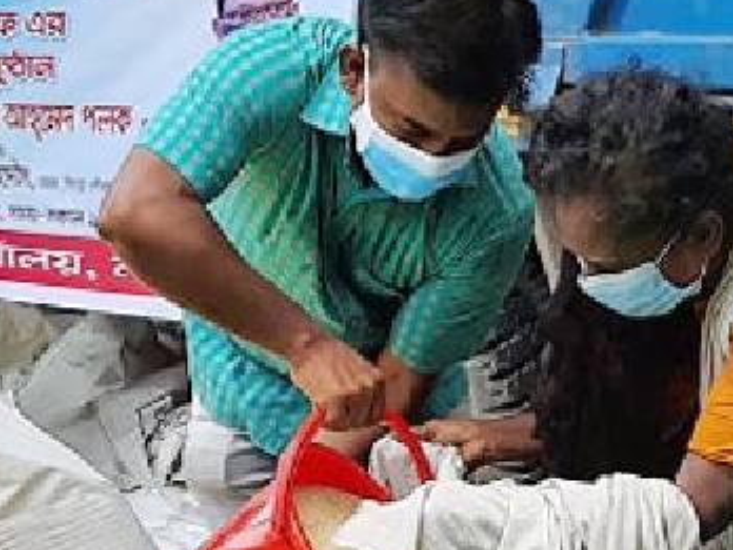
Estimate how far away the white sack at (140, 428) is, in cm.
415.6
